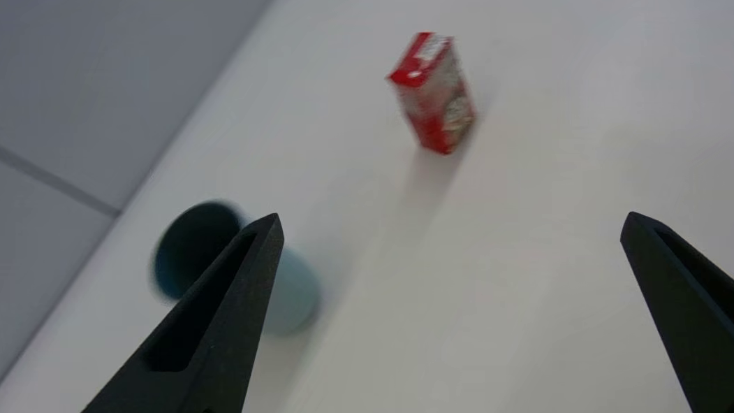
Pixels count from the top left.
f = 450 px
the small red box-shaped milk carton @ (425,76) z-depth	30.9 cm.
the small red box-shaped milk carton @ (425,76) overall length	9.2 cm.
